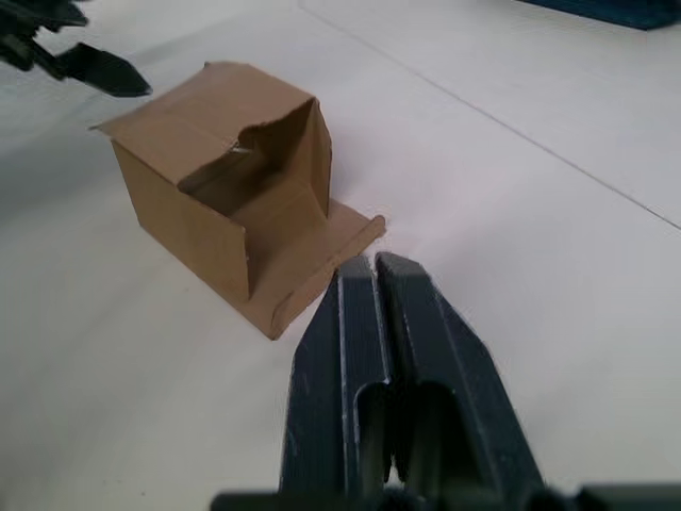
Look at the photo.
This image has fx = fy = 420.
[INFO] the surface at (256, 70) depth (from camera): 27.1cm
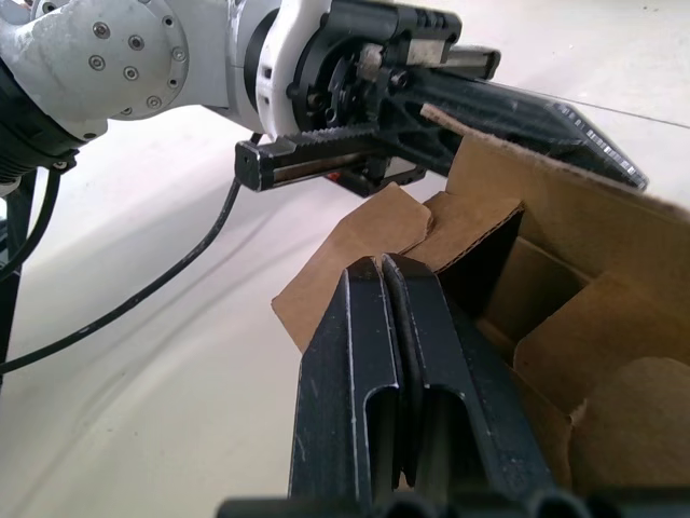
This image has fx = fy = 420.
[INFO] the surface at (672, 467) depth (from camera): 6.9cm
